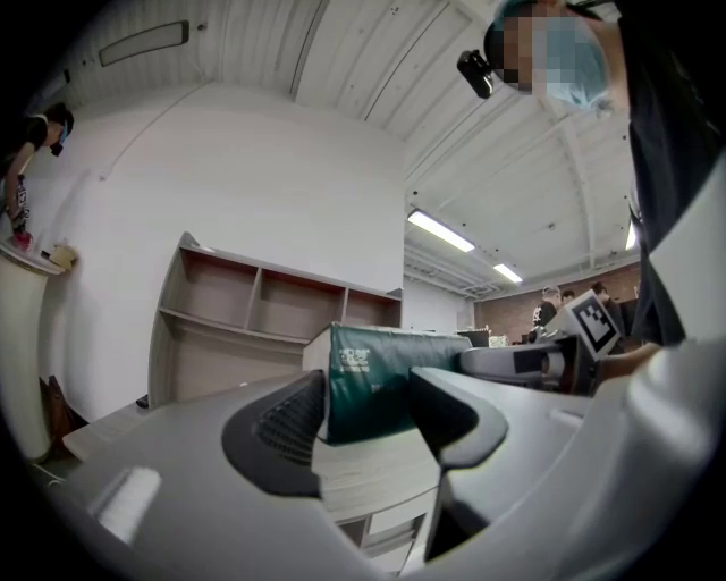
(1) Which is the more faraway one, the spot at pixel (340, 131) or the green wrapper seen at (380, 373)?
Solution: The spot at pixel (340, 131) is the farther one.
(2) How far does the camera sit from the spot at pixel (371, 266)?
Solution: About 853 mm.
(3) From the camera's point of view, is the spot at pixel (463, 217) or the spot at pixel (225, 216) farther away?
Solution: Probably the spot at pixel (463, 217).
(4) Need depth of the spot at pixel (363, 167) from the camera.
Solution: That's 1003 mm.
